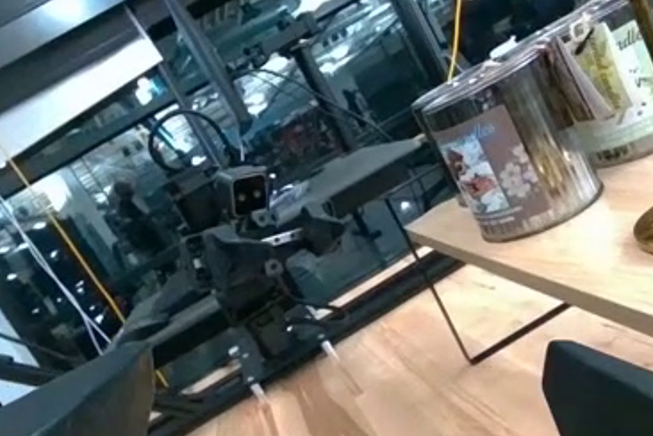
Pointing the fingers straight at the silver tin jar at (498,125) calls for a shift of 97 mm right and 15 mm up.
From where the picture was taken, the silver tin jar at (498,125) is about 320 mm away.
